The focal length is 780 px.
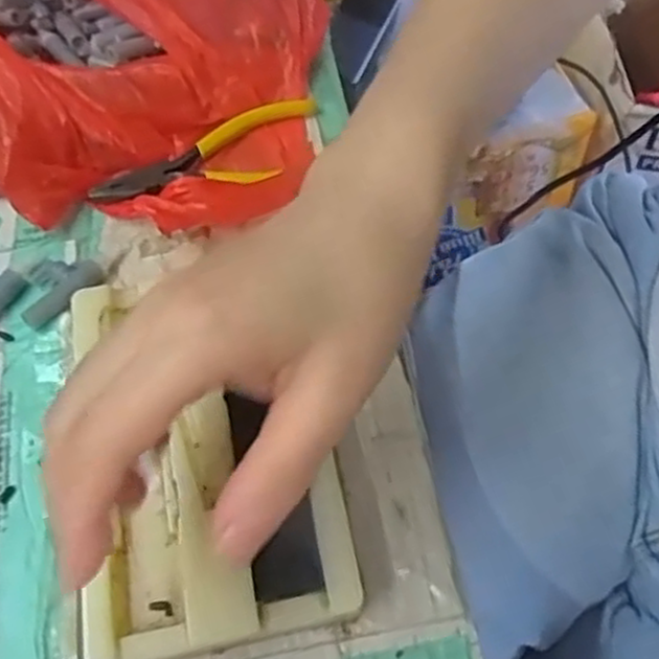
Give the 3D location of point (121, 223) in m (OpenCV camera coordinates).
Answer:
(-0.095, -0.049, 0.354)

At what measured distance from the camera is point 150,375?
196mm

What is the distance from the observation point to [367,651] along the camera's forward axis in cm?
27.3

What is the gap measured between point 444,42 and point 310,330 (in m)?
0.138

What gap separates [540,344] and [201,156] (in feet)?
0.601

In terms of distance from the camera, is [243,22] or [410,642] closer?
[410,642]

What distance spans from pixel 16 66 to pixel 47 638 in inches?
9.22

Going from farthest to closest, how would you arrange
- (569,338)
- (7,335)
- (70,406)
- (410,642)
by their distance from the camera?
(569,338) → (7,335) → (410,642) → (70,406)

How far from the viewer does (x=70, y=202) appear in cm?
35.1

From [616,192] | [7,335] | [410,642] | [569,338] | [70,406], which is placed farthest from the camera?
[616,192]

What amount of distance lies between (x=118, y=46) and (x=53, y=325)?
146 mm

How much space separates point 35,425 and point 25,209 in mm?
95

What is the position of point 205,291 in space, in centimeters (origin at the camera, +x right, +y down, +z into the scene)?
(-3.3, -1.1, 20.6)

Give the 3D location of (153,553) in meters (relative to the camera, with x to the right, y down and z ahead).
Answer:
(-0.061, 0.076, 0.278)

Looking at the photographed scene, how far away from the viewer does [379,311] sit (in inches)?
8.48

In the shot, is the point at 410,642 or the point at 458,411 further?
the point at 458,411

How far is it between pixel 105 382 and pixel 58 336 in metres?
0.132

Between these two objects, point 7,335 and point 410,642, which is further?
point 7,335

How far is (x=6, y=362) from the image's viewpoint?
32.2 cm

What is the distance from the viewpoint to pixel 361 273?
0.708 ft

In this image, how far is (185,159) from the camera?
0.364 meters

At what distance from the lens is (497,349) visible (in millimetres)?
366

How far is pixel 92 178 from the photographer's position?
0.356 metres
